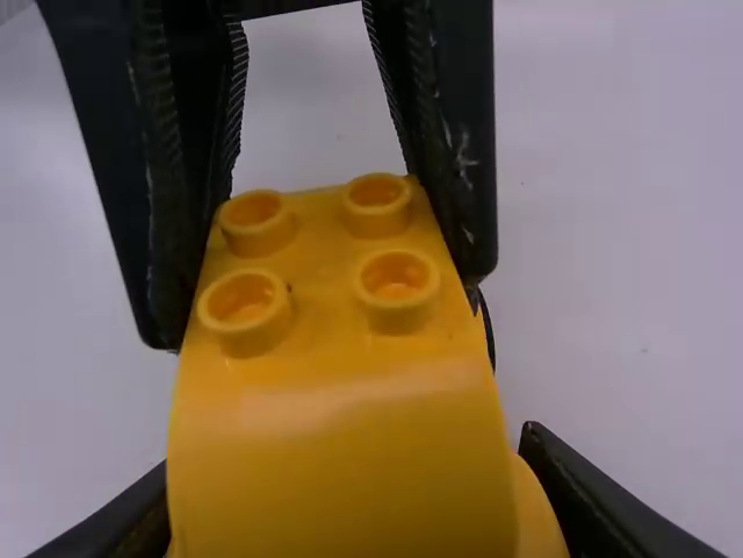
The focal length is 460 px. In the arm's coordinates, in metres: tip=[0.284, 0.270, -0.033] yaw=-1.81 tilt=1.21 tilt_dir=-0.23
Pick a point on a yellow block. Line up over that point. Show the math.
Yellow block: pixel (336, 443)
Spot straight below the gripper: (376, 451)
Gap right in the picture ~ -0.002 m
Gap up in the picture ~ -0.020 m
Picture right, in the arm's axes = (cos(yaw), sin(yaw)) = (cos(-1.81), sin(-1.81)) = (-0.237, -0.972)
Picture up, in the arm's axes = (-sin(yaw), cos(yaw)) = (0.972, -0.237)
Move = gap right * picture right + gap up * picture up = -0.002 * (-0.237, -0.972) + (-0.020) * (0.972, -0.237) = (-0.019, 0.007) m
New position = tip + move = (0.284, 0.270) + (-0.019, 0.007) = (0.265, 0.277) m
Length of the move = sqrt((-0.019)**2 + 0.007**2) = 0.02025 m
Lined up already (within 0.02 m)? 0.02025 >= 0.02, so no
